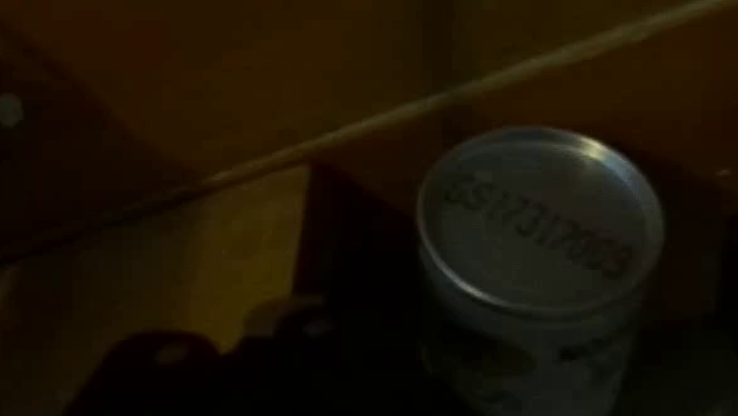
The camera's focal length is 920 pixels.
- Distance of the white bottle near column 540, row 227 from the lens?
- 15.1 centimetres
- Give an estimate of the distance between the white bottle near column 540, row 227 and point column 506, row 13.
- 3.6 centimetres
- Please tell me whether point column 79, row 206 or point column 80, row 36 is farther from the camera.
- point column 79, row 206
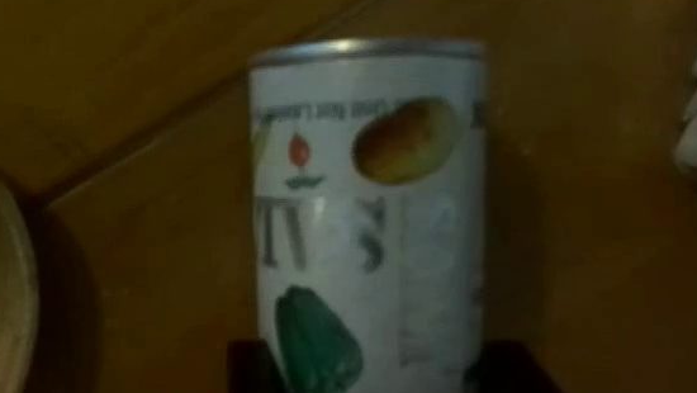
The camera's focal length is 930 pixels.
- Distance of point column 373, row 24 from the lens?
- 18.4 centimetres
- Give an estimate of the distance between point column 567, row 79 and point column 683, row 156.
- 3.0 centimetres
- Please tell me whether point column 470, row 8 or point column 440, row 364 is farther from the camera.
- point column 470, row 8
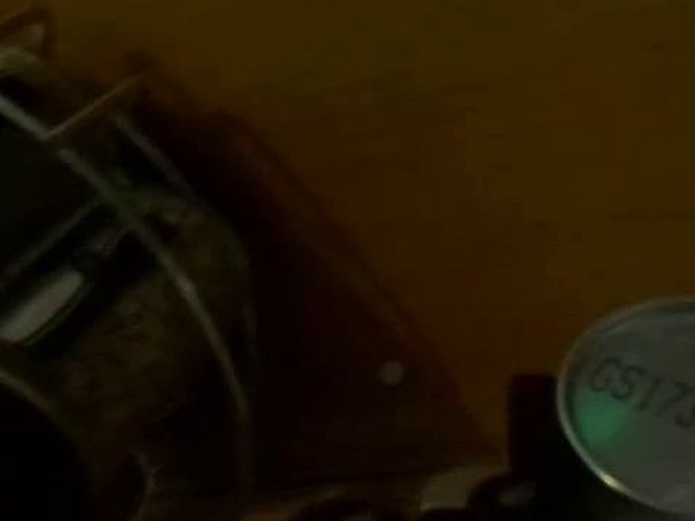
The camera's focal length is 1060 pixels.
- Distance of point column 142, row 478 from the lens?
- 33.3 centimetres
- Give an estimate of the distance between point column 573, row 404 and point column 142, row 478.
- 21.9 centimetres
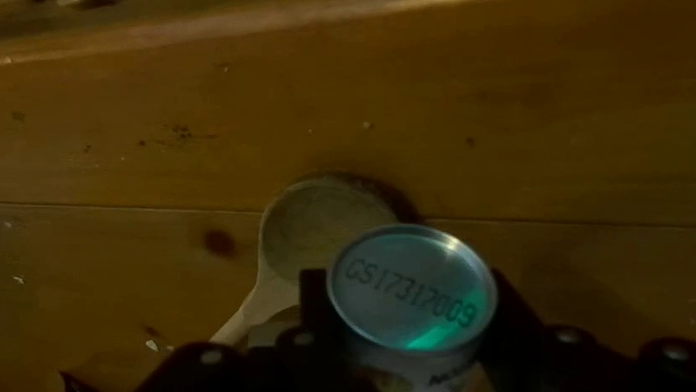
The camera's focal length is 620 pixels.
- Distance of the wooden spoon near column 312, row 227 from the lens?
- 25.1 centimetres
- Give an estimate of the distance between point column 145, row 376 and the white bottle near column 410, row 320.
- 34.0 centimetres
